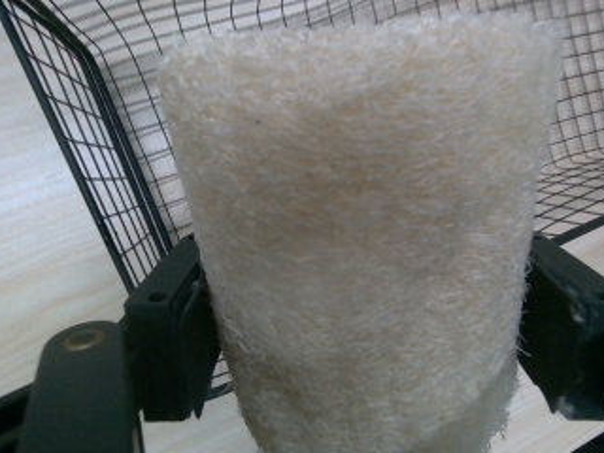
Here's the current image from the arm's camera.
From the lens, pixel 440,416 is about 2.7 inches away.
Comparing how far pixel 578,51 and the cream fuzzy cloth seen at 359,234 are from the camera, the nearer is the cream fuzzy cloth seen at 359,234.
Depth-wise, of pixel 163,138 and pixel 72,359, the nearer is pixel 72,359.
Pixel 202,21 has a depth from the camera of 8.2 inches.
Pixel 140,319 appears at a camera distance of 2.7 inches.
